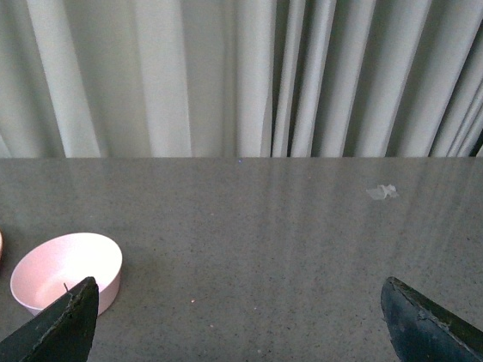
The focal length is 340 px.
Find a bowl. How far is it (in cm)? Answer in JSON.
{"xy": [61, 262], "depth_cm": 42.1}
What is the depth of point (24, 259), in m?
0.388
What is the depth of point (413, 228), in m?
0.509
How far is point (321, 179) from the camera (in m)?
0.635
